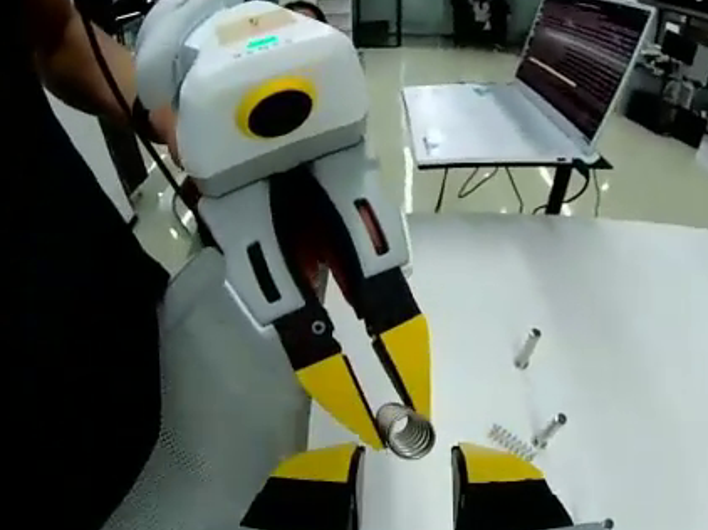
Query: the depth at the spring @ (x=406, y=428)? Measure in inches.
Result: Maybe 5in.
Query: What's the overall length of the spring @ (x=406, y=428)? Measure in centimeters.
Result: Roughly 3cm.
